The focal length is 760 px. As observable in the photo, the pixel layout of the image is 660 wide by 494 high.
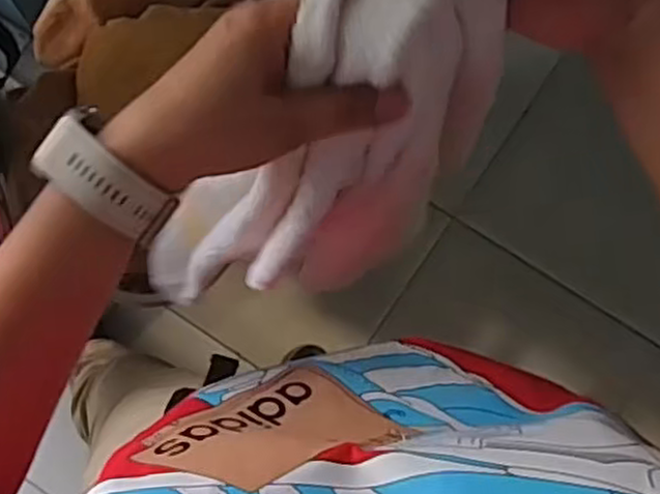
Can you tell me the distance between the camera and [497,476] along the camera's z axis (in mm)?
270

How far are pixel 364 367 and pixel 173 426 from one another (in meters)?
0.098

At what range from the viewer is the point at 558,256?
1.372 m

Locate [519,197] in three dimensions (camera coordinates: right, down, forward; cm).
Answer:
(29.1, -7.6, 136.1)

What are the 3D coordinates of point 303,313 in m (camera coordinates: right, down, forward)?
(-0.054, 0.117, 1.337)

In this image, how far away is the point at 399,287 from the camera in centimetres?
135.7

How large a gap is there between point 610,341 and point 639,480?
116.1 cm

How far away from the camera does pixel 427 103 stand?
0.375 m

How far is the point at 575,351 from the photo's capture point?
1378 millimetres

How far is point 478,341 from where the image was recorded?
137.6 centimetres

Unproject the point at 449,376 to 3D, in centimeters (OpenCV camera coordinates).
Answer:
(5.0, 6.0, 36.4)

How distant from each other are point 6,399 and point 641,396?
47.58 inches

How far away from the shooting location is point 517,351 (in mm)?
1380

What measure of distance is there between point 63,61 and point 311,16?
673mm

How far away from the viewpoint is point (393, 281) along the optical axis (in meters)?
1.352

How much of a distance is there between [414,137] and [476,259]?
3.282 feet

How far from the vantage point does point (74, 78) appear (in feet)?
2.894
